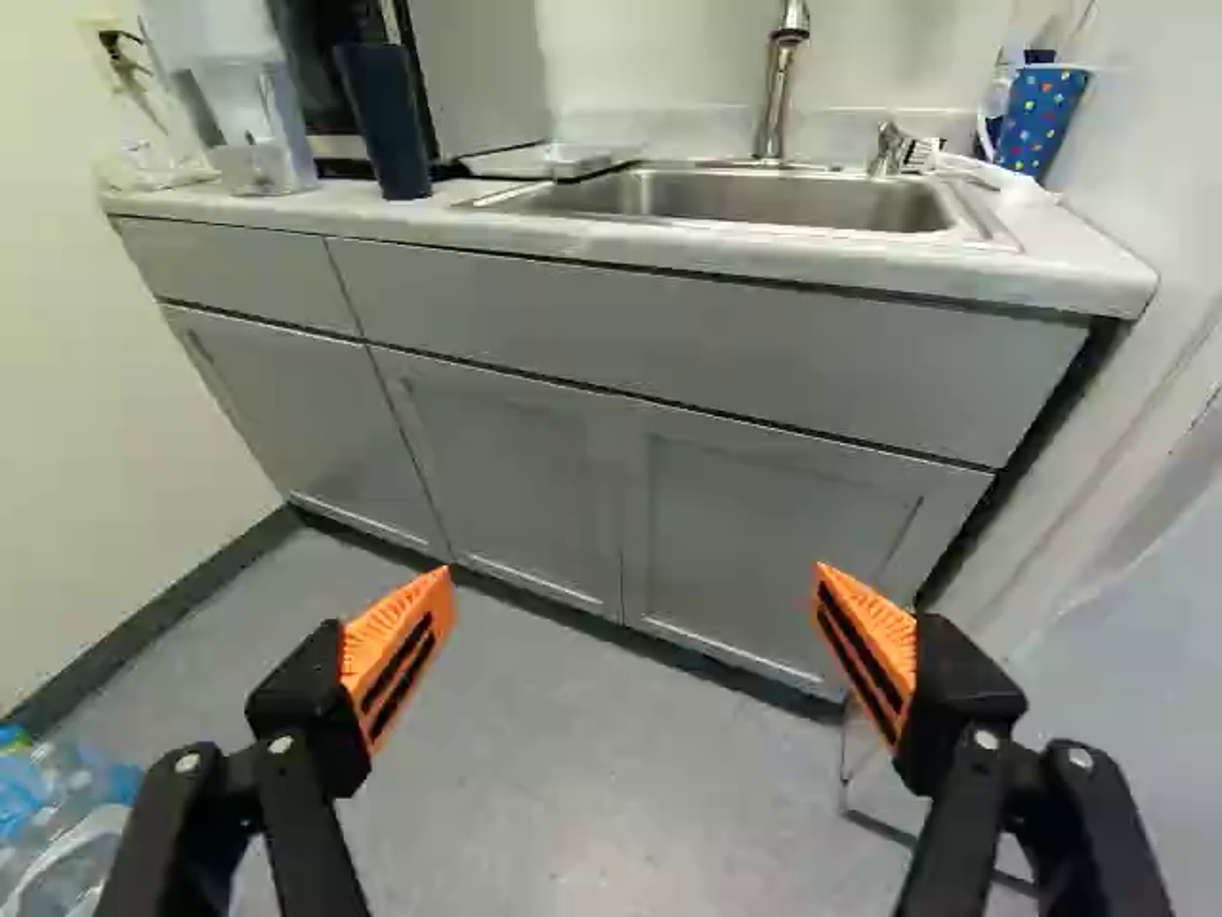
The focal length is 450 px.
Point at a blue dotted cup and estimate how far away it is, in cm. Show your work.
Location: (1045, 94)
Endpoints: (1009, 104), (1066, 127)
Apparent size = √((1066 − 1009)² + (127 − 104)²) = 61 px
True size ≈ 8.0 cm
Distance = focal length × true size ÷ apparent size = 450 × 8.0 ÷ 61 = 59.0 cm
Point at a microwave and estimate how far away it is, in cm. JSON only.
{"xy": [472, 48], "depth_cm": 72.8}
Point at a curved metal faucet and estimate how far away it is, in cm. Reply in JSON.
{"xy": [791, 33], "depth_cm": 69.5}
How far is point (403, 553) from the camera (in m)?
1.199
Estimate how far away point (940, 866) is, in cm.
8.0
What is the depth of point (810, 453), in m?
0.553
